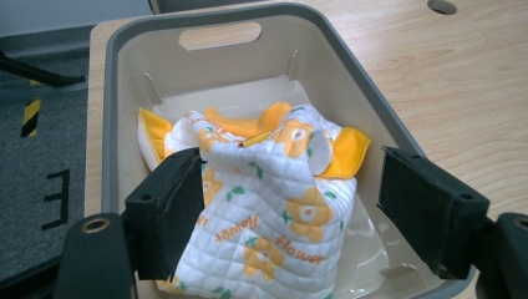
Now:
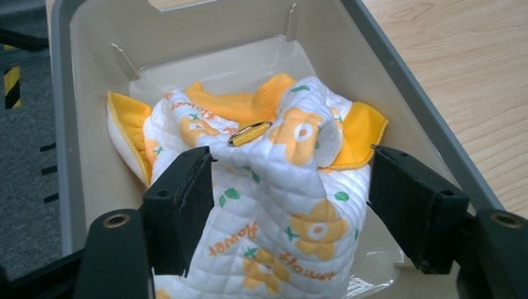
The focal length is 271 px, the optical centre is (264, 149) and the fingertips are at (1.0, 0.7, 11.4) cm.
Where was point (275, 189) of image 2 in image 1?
[274, 178]
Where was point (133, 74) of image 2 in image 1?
[158, 99]
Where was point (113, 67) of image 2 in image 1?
[143, 92]
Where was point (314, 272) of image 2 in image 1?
[305, 253]
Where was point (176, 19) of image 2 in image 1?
[199, 56]
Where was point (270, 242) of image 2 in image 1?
[269, 228]
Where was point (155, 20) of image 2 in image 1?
[182, 56]
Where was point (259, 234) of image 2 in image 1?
[259, 223]
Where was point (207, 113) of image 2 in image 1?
[220, 128]
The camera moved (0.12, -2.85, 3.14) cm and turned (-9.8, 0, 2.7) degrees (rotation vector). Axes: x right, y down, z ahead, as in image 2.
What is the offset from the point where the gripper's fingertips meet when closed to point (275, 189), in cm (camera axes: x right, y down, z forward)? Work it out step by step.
In image 1: (274, 178)
Lens distortion: small
Corrected for the turn = (274, 178) rotated by (9.8, 0, -2.7) degrees = (274, 131)
Disparity in y = 131 − 189 = -58 px
Pixels from centre = 131 − 149 = -18 px
Depth = (focal length × move down − pixels from centre × move ahead) ÷ disparity = (271 × (-2.85) − (-18) × 3.14) ÷ (-58) = (-772.35 − (-56.52)) ÷ (-58) = -715.83 ÷ (-58) = 12.3 cm
Right of the camera = (x − centre x) × depth ÷ focal length = (275 − 264) × 12.3 ÷ 271 = 0.5 cm
Down from the camera = (y − centre y) × depth ÷ focal length = (189 − 149) × 12.3 ÷ 271 = 1.8 cm
Offset = (right, down, depth) − fingertips = (0.5, 1.8, 12.3) − (1.0, 0.7, 11.4) = (-0.5, 1.1, 0.9) cm
Between the fingers? maybe
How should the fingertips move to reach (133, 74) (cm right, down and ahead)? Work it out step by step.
In image 1: (158, 99)
Lens distortion: small
Corrected for the turn = (158, 99) rotated by (9.8, 0, -2.7) degrees = (150, 54)
Disparity in y = 54 − 74 = -20 px
Pixels from centre = 54 − 149 = -95 px
Depth = (focal length × move down − pixels from centre × move ahead) ÷ disparity = (271 × (-2.85) − (-95) × 3.14) ÷ (-20) = (-772.35 − (-298.3)) ÷ (-20) = -474.05 ÷ (-20) = 23.7 cm
Right of the camera = (x − centre x) × depth ÷ focal length = (133 − 264) × 23.7 ÷ 271 = -11.5 cm
Down from the camera = (y − centre y) × depth ÷ focal length = (74 − 149) × 23.7 ÷ 271 = -6.6 cm
Offset = (right, down, depth) − fingertips = (-11.5, -6.6, 23.7) − (1.0, 0.7, 11.4) = (-12.5, -7.3, 12.3) cm
Between the fingers? no
